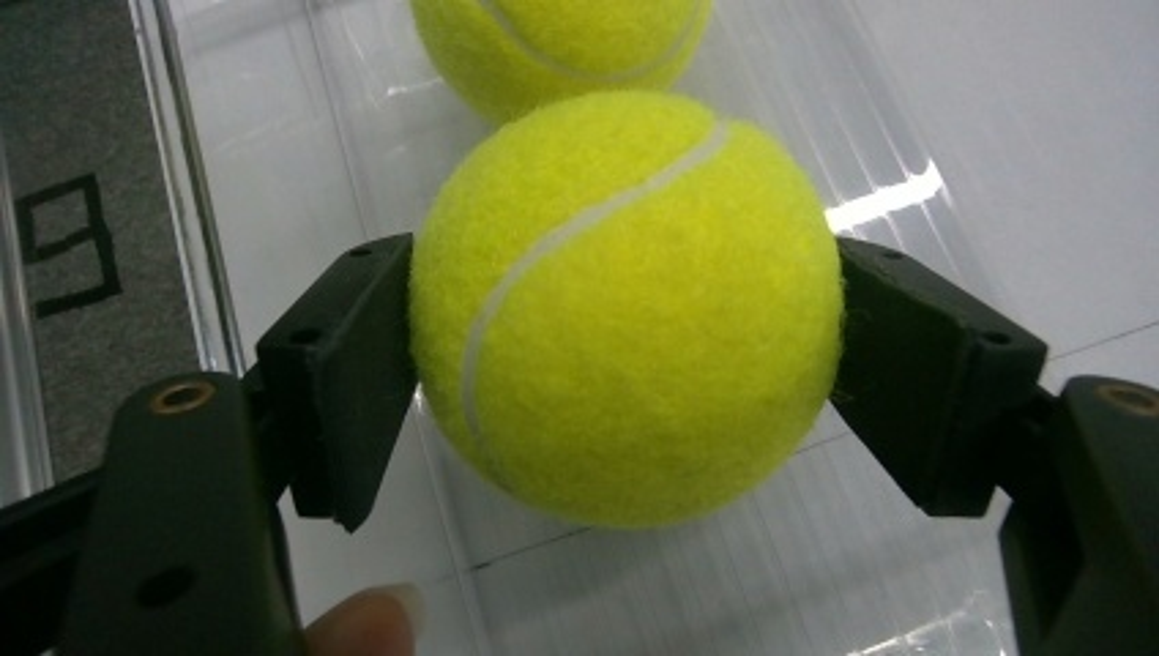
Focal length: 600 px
> need width of the tennis ball at (624, 274)
Measure in centimetres.
6.5
